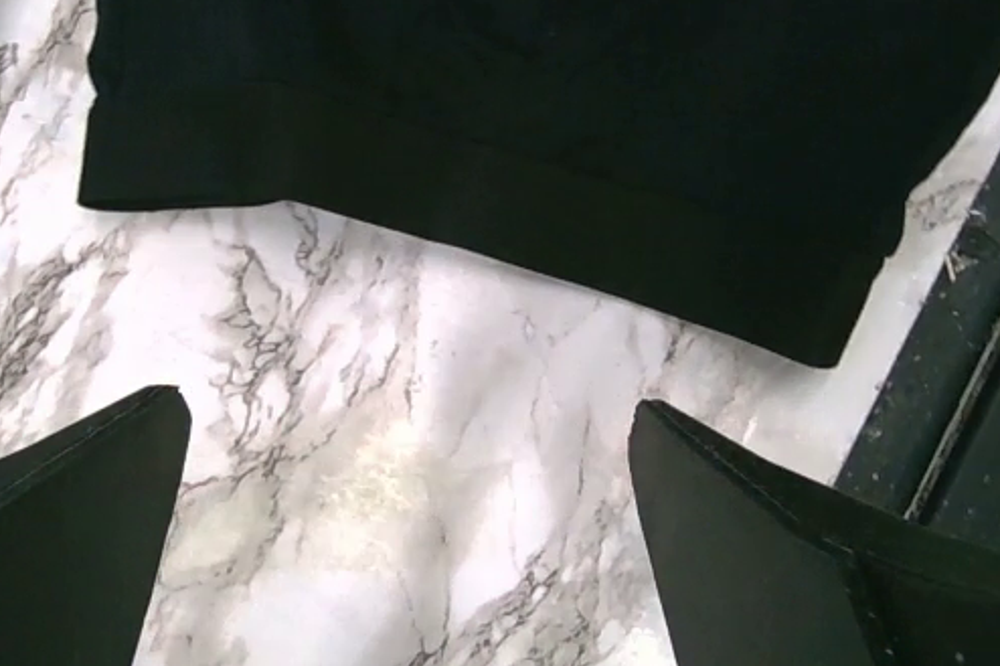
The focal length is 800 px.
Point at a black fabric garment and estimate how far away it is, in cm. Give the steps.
Position in the image: (654, 67)
Edges: (98, 95), (986, 95)
Span in the image = 986 − 98 = 888 px
True span ≈ 31.0 cm
Depth = focal length × true span / span in the image = 800 × 31.0 / 888 = 27.9 cm
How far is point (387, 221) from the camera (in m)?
0.285
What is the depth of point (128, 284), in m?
0.312
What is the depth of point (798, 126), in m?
0.261
